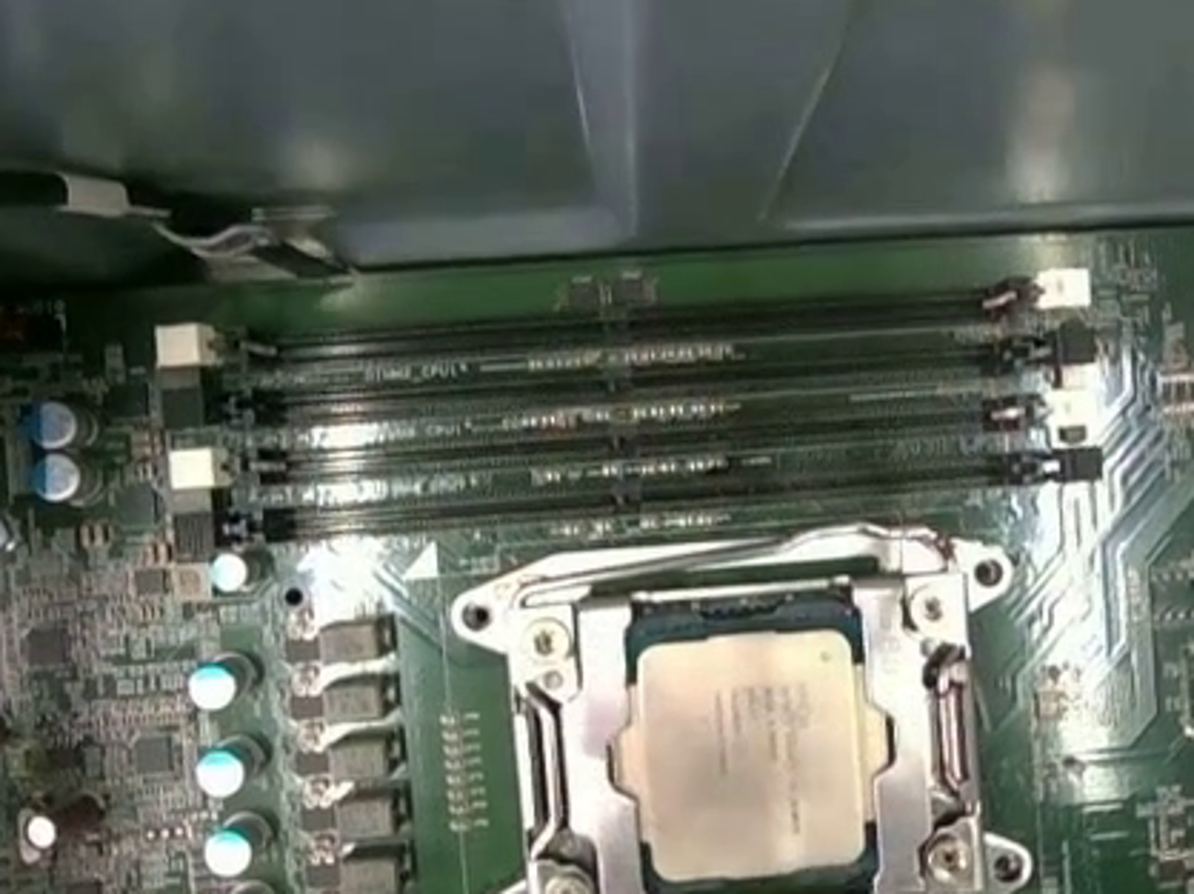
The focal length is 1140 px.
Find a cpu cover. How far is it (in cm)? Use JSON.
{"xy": [926, 732], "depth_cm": 20.6}
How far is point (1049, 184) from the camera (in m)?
0.186
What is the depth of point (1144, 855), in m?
0.217
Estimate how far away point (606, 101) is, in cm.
13.5
